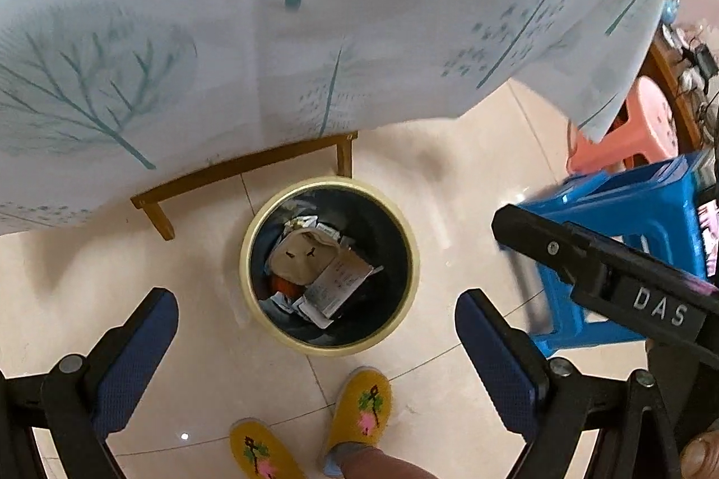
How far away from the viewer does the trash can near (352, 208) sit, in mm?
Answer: I'd estimate 530 millimetres.
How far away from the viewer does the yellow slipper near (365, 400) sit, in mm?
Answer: I'd estimate 569 millimetres.
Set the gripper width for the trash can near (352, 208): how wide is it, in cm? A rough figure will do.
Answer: I'd estimate 23 centimetres.
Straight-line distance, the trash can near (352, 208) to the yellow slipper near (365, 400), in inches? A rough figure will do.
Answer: I get 15 inches.
